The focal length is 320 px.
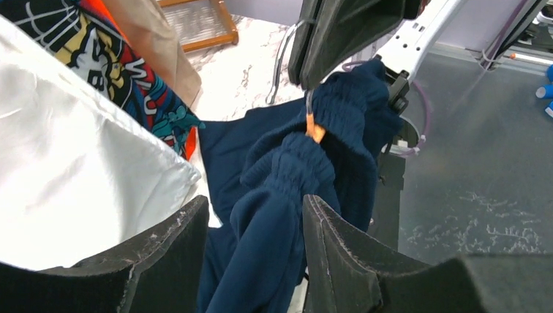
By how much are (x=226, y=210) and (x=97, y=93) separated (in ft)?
0.834

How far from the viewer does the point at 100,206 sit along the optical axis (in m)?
0.338

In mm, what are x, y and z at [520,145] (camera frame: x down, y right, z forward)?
(-20, 461, 597)

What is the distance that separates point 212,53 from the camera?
68.1 centimetres

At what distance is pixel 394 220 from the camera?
502 mm

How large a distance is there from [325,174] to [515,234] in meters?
0.469

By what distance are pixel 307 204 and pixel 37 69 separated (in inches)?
9.09

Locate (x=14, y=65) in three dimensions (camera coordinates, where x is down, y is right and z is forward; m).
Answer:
(-0.064, -0.184, 0.219)

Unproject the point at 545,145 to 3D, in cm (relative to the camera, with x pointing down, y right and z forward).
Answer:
(-2.0, 51.0, 60.1)

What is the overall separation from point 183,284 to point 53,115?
236 millimetres

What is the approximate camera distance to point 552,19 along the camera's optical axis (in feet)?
2.643

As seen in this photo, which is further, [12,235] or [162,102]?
[162,102]

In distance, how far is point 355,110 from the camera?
0.219m

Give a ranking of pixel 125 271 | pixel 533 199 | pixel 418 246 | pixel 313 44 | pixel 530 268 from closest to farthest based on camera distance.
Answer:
pixel 530 268 < pixel 125 271 < pixel 313 44 < pixel 418 246 < pixel 533 199

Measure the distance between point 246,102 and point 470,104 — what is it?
45.4 cm

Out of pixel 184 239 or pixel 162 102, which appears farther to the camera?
pixel 162 102

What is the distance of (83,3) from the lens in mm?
285

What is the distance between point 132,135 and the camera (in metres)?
0.337

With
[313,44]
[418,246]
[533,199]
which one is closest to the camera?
[313,44]

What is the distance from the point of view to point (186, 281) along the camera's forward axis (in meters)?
0.106

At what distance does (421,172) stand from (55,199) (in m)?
0.535

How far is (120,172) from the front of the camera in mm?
337

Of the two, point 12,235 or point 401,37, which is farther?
point 401,37
